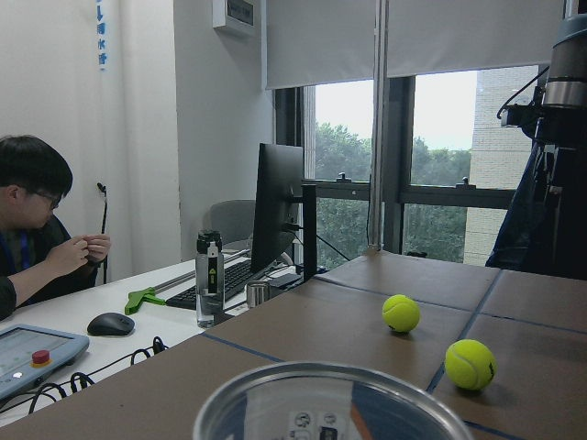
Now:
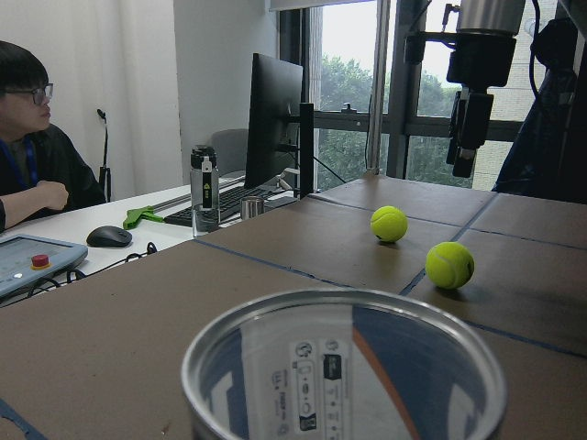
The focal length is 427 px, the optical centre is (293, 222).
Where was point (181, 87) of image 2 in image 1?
[181, 162]
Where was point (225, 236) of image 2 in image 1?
[234, 328]
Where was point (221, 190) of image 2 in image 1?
[222, 266]
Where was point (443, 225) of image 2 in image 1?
[453, 309]
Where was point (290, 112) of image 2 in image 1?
[293, 193]
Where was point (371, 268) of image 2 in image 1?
[388, 365]
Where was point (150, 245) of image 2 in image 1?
[157, 339]
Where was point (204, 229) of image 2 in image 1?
[209, 312]
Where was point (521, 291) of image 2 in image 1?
[545, 391]
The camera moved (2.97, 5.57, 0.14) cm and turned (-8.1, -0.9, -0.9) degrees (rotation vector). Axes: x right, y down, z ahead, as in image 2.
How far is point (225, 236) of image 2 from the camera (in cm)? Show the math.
In image 1: (234, 328)
Lens distortion: small
With the camera's turn undone = (234, 328) rotated by (8.1, 0.9, 0.9) degrees = (241, 265)
Shift in y = 265 − 236 = 29 px
Pixels from centre = 265 − 222 = 43 px
Depth = (focal length × move down − pixels from centre × move ahead) ÷ shift = (427 × 5.57 − 43 × 0.14) ÷ 29 = (2378.39 − 6.02) ÷ 29 = 2372.37 ÷ 29 = 81.8 cm
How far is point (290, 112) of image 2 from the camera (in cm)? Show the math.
In image 1: (293, 193)
Lens distortion: small
With the camera's turn undone = (293, 193) rotated by (8.1, 0.9, 0.9) degrees = (301, 131)
Shift in y = 131 − 112 = 19 px
Pixels from centre = 131 − 222 = -91 px
Depth = (focal length × move down − pixels from centre × move ahead) ÷ shift = (427 × 5.57 − (-91) × 0.14) ÷ 19 = (2378.39 − (-12.74)) ÷ 19 = 2391.13 ÷ 19 = 125.8 cm
